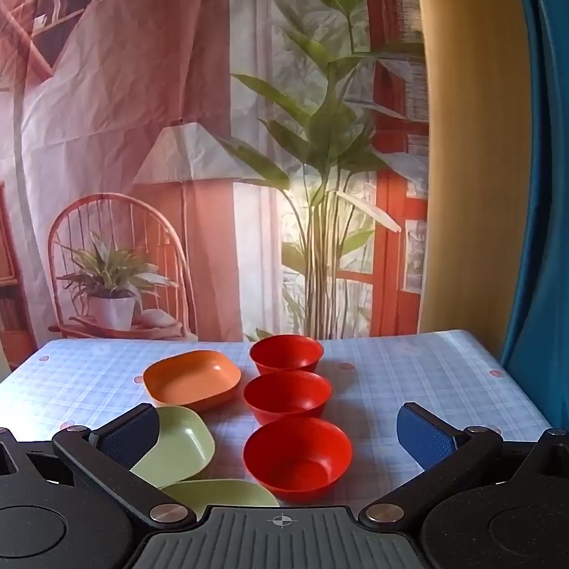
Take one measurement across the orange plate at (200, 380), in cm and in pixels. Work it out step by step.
Actual size ≈ 15.4 cm
Opposite edges: (149, 394), (239, 368)
Size in the image = √((239 − 149)² + (394 − 368)²) = 94 px
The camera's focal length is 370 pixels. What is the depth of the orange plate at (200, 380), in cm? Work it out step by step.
Distance = focal length × actual size ÷ size in the image = 370 × 15.4 ÷ 94 = 60.6 cm
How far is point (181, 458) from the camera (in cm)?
43.5
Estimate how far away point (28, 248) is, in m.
0.842
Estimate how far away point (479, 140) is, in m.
0.652
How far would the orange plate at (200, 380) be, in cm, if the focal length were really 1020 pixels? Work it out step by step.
Distance = focal length × actual size ÷ size in the image = 1020 × 15.4 ÷ 94 = 167.1 cm
